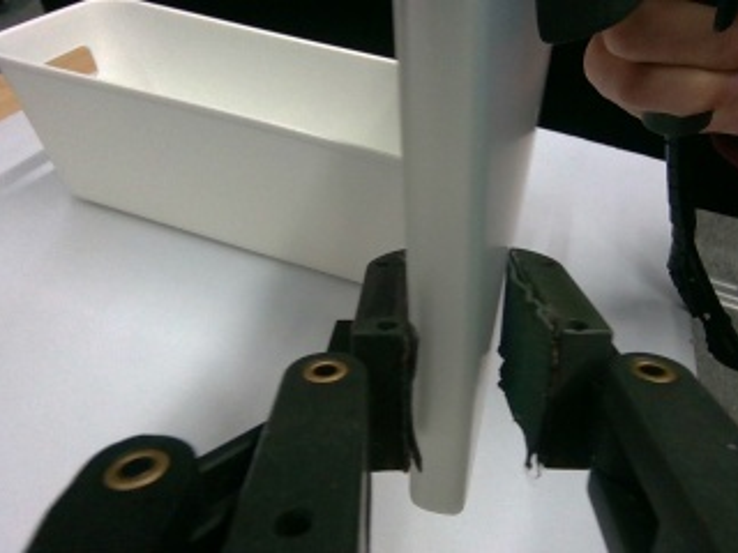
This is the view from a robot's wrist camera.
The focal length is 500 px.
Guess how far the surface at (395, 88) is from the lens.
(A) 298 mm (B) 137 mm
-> (A) 298 mm
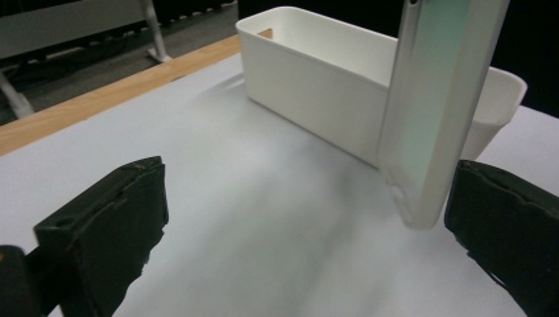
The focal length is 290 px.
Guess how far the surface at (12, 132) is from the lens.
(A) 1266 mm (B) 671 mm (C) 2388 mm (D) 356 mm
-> (D) 356 mm
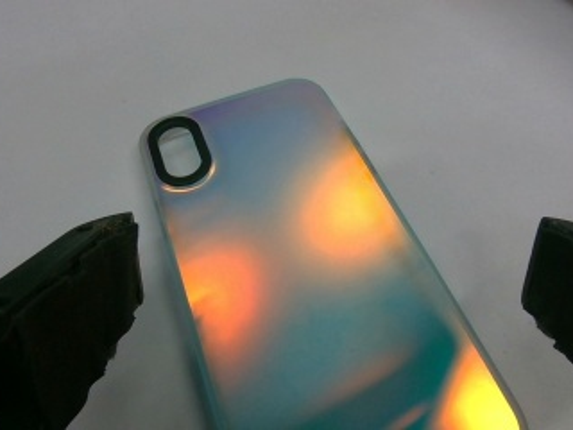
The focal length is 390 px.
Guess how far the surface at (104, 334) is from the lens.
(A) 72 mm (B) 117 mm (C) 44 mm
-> (A) 72 mm
